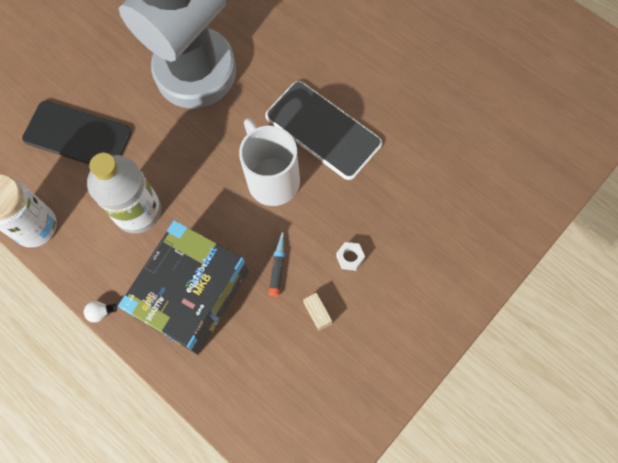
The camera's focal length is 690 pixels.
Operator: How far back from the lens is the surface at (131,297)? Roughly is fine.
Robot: Approximately 86 centimeters.
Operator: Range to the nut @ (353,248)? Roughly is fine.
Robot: Approximately 92 centimeters.
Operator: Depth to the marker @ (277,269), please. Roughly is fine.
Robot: Approximately 92 centimeters.
